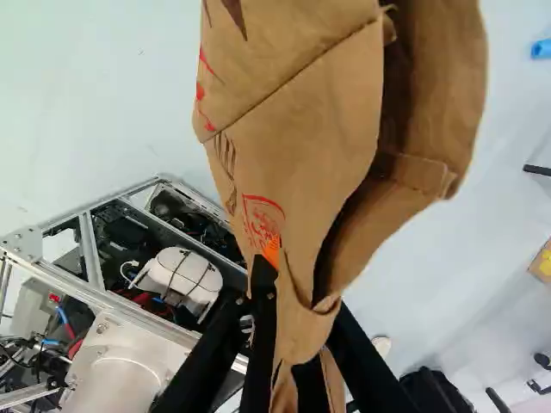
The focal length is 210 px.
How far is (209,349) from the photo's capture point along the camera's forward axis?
9.7 cm

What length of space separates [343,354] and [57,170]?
3.715ft

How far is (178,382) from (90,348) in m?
0.407

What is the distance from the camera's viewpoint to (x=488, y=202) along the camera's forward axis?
0.869m

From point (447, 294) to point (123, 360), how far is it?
4.468 feet

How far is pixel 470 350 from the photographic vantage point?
1.254m

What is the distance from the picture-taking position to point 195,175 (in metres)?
0.801

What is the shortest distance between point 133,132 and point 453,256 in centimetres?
147.0

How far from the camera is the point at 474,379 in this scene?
138.3cm

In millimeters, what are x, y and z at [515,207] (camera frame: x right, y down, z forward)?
(1029, -33, 882)

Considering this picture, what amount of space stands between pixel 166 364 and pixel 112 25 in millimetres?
948

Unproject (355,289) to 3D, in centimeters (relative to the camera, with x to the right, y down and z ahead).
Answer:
(36.7, 37.6, 103.7)

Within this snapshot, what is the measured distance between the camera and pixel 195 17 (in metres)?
0.606

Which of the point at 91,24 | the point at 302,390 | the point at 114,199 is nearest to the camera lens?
the point at 302,390

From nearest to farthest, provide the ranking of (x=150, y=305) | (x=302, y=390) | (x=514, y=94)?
(x=302, y=390) < (x=150, y=305) < (x=514, y=94)

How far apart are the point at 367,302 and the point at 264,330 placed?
1139 mm

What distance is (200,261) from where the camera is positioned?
1.596ft

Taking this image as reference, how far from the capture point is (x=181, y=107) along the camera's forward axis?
706 millimetres

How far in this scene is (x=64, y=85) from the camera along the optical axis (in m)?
0.660

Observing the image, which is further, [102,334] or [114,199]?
[114,199]

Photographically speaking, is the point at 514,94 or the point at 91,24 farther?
the point at 514,94

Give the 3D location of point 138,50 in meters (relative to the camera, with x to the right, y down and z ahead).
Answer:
(-0.463, -0.527, 0.636)

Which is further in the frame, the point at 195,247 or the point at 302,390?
the point at 195,247
